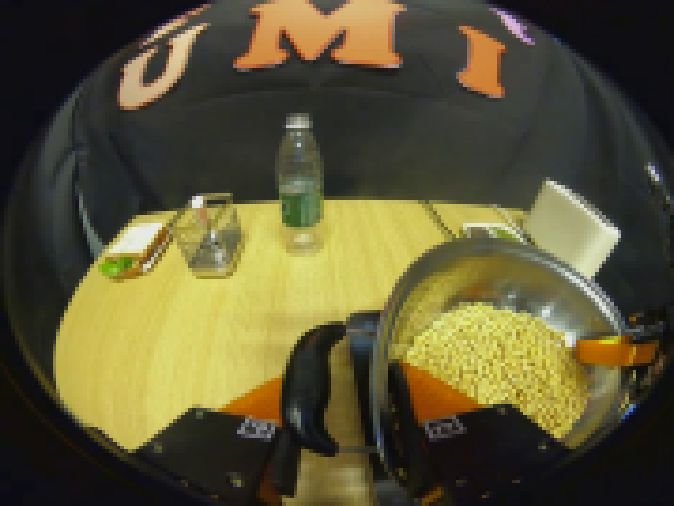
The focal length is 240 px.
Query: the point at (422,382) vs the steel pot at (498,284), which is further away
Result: steel pot at (498,284)
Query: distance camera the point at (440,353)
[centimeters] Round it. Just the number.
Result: 15
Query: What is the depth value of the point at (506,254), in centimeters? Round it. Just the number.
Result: 17
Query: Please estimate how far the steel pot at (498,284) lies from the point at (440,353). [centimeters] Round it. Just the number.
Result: 10
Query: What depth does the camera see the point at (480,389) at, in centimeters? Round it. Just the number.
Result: 12
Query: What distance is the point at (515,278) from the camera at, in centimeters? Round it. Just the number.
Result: 18
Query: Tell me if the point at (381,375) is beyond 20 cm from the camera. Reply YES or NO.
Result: NO
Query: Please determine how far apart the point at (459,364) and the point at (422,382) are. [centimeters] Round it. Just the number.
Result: 7
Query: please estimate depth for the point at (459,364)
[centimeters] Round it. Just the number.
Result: 14
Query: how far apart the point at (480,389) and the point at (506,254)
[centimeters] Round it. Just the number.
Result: 13
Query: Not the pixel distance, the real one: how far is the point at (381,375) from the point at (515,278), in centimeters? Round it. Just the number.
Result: 18
